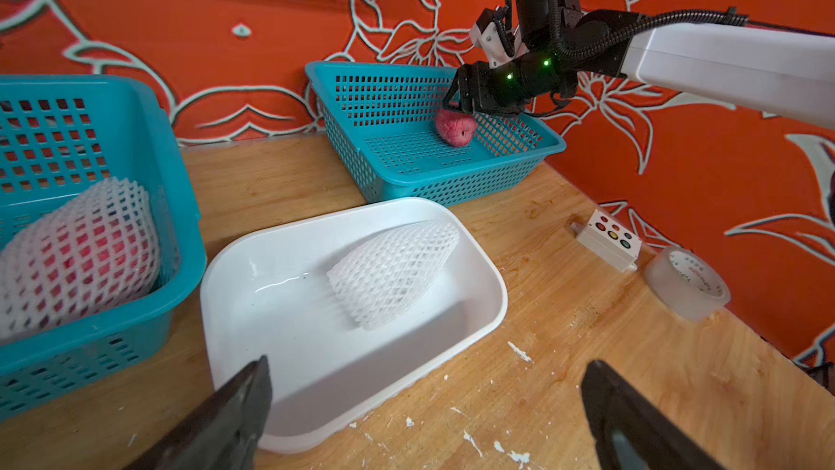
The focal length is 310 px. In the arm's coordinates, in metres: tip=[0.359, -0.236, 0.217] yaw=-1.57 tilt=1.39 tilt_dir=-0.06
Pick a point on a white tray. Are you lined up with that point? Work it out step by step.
White tray: at (272, 313)
Where the gripper would land if lowered straight down: below the picture
Offset right in the picture ~ -0.095 m
Offset up in the picture ~ 0.121 m
Picture right, in the arm's axes = (cos(yaw), sin(yaw)) = (cos(-1.57), sin(-1.57)) = (0.001, -1.000)
Picture up, in the arm's axes = (-sin(yaw), cos(yaw)) = (1.000, 0.001)
Move = offset right * picture right + offset up * picture up = -0.095 * (0.001, -1.000) + 0.121 * (1.000, 0.001) = (0.121, 0.095) m
New position = tip + move = (0.359, -0.236) + (0.121, 0.095) = (0.480, -0.141) m
Length of the move = sqrt(0.121**2 + 0.095**2) = 0.154 m
Lined up (within 0.02 m)? 0.154 >= 0.02, so no
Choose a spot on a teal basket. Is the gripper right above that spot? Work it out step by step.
Teal basket: at (64, 131)
Where the gripper would land if lowered straight down: below the picture
Offset right in the picture ~ -0.312 m
Offset up in the picture ~ 0.219 m
Picture right, in the arm's axes = (cos(yaw), sin(yaw)) = (cos(-1.57), sin(-1.57)) = (0.001, -1.000)
Picture up, in the arm's axes = (-sin(yaw), cos(yaw)) = (1.000, 0.001)
Move = offset right * picture right + offset up * picture up = -0.312 * (0.001, -1.000) + 0.219 * (1.000, 0.001) = (0.219, 0.312) m
New position = tip + move = (0.359, -0.236) + (0.219, 0.312) = (0.578, 0.076) m
Length of the move = sqrt(0.219**2 + 0.312**2) = 0.381 m
Lined up (within 0.02 m)? 0.381 >= 0.02, so no
